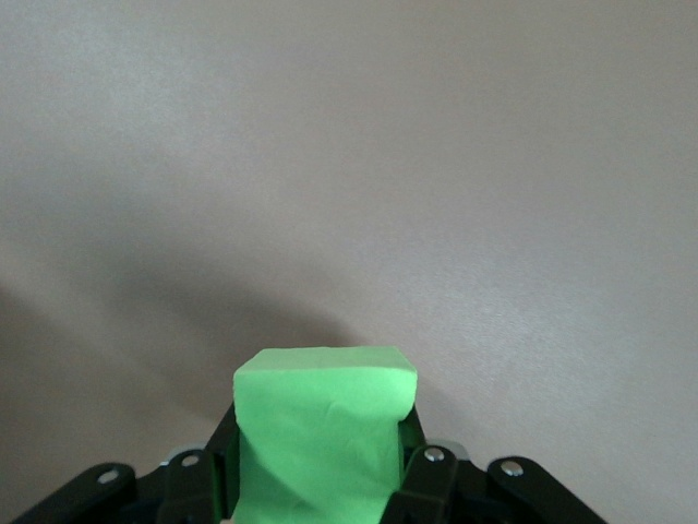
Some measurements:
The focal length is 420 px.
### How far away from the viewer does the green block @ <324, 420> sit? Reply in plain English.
In camera coordinates, the green block @ <324, 420> has a depth of 13.1 centimeters.

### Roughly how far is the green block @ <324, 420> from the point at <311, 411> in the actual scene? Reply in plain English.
The Euclidean distance from the green block @ <324, 420> to the point at <311, 411> measures 0.5 centimeters.

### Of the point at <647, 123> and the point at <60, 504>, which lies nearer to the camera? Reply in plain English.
Between the point at <60, 504> and the point at <647, 123>, the nearer to the camera turns out to be the point at <60, 504>.

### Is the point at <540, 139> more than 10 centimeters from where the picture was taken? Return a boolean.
True

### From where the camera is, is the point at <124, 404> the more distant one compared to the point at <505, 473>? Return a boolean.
True

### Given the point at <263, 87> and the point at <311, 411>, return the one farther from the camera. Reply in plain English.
Of the point at <263, 87> and the point at <311, 411>, the one farther from the camera is the point at <263, 87>.

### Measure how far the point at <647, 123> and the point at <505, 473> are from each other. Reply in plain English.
Between the point at <647, 123> and the point at <505, 473>, the distance is 23.7 centimeters.

